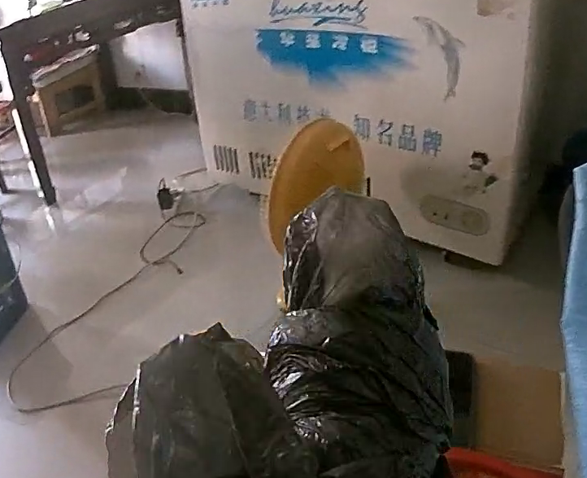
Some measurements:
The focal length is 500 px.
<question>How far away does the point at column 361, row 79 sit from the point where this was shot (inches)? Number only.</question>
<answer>47.6</answer>
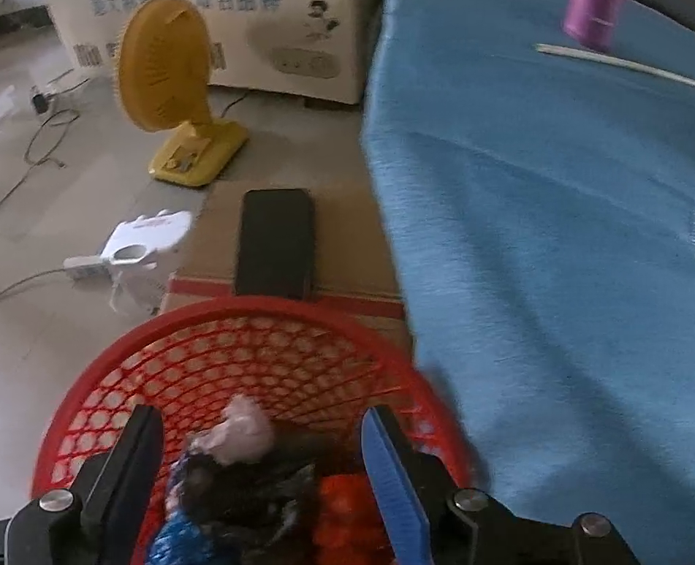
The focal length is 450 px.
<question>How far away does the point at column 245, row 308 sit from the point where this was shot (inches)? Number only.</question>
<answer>10.2</answer>
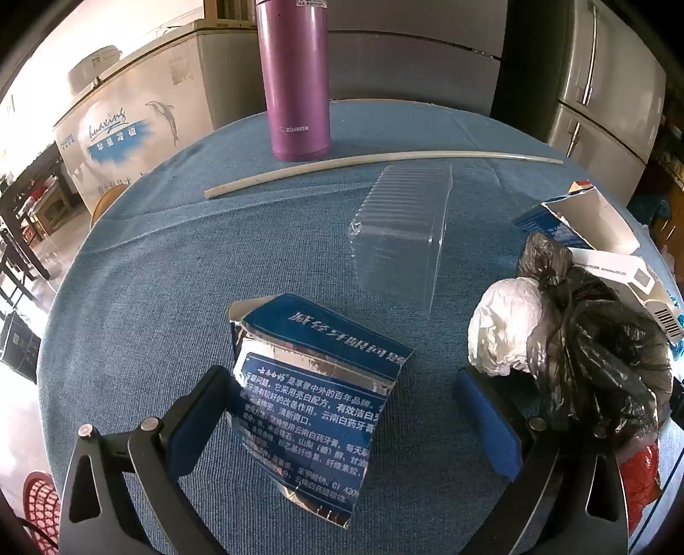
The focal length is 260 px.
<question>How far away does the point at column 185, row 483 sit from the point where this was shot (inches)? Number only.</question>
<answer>2.9</answer>
